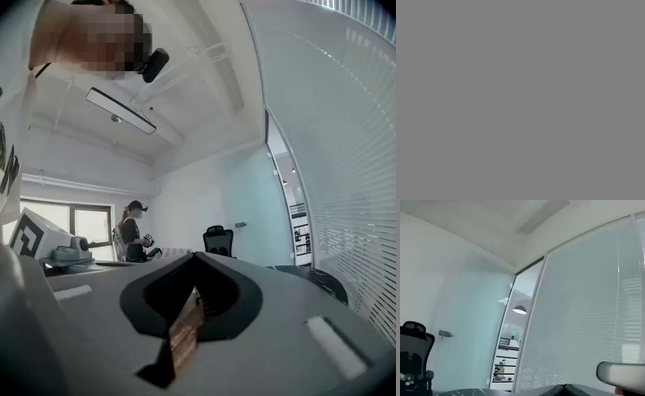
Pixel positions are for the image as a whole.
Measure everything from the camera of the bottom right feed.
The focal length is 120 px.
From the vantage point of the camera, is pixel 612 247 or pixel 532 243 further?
pixel 532 243

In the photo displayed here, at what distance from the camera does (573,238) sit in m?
1.299

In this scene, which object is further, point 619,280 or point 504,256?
point 504,256

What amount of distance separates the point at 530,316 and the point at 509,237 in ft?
6.361

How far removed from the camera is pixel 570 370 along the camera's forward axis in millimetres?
647

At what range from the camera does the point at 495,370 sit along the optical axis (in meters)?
2.242

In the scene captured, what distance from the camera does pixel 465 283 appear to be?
1.986 metres

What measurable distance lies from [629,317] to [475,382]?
227.0 cm

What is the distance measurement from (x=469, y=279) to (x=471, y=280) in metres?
0.055

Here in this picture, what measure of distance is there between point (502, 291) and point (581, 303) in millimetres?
1671

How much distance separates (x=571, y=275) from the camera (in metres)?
1.051

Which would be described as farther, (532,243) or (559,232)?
(532,243)

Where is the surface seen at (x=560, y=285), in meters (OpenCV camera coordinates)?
(0.352, -0.130, 1.124)

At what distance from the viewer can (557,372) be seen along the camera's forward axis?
72.3 centimetres

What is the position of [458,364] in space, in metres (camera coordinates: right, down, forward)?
(-1.048, 0.943, 1.681)

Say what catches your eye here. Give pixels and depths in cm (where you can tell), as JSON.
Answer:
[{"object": "blind wall", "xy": [627, 302], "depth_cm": 51.4}, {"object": "chair", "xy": [407, 364]}]

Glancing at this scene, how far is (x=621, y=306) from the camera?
53.9cm

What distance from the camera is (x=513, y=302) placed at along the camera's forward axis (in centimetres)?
322.1
